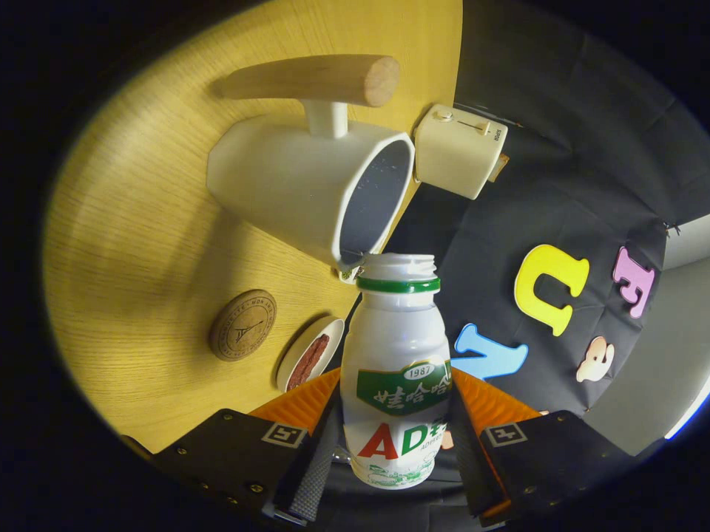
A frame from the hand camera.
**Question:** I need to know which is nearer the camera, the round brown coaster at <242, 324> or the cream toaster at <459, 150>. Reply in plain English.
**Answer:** Of the cream toaster at <459, 150> and the round brown coaster at <242, 324>, the one nearer the lens is the round brown coaster.

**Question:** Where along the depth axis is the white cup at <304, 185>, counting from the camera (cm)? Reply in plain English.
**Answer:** The camera is separated from the white cup at <304, 185> by 8.1cm.

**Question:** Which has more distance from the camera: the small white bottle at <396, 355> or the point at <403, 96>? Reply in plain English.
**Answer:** Ranking the point at <403, 96> and the small white bottle at <396, 355> by depth, the farther comes out as the point at <403, 96>.

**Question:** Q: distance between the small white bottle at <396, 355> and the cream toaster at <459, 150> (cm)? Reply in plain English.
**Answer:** The 3D distance between the small white bottle at <396, 355> and the cream toaster at <459, 150> comes to 38.7cm.

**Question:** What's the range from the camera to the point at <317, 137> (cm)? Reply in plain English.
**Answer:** In this image, the depth of the point at <317, 137> is roughly 8.1cm.

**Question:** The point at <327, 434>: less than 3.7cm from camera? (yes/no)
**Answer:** No

